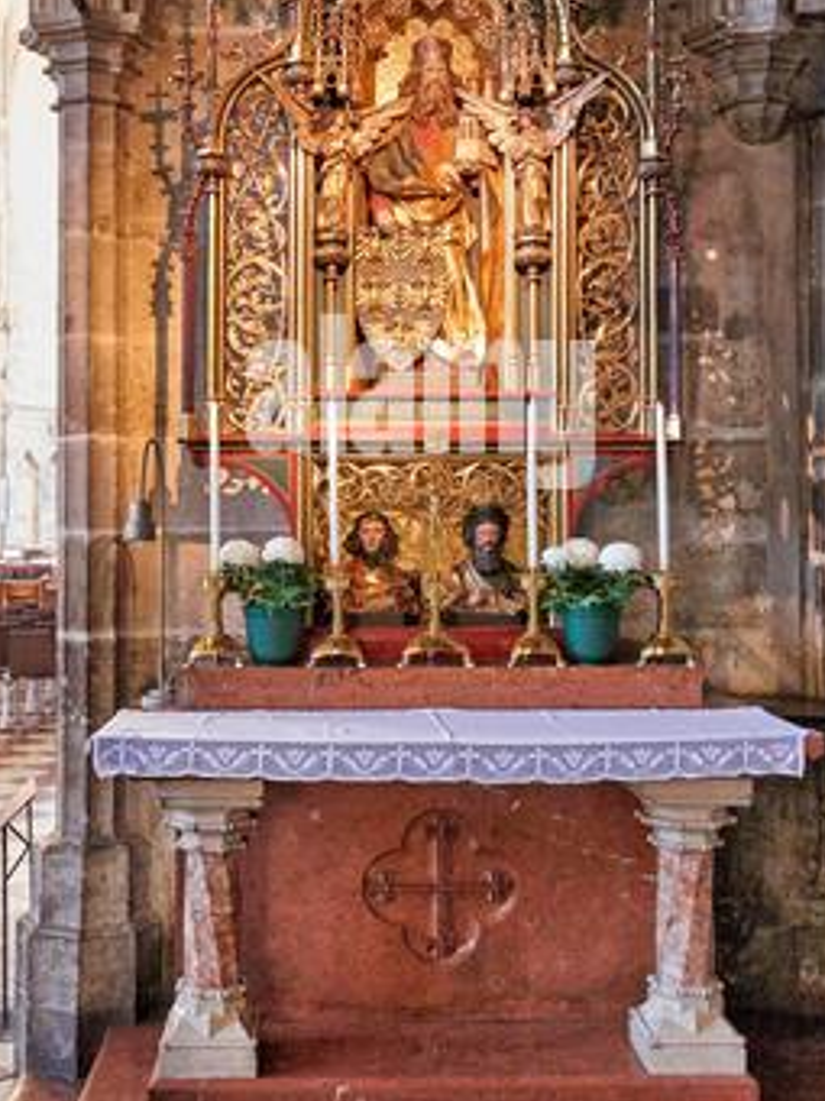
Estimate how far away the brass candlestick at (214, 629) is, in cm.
494.1
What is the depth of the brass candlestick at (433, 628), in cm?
500.0
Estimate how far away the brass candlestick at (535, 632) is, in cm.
499.6
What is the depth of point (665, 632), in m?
4.980
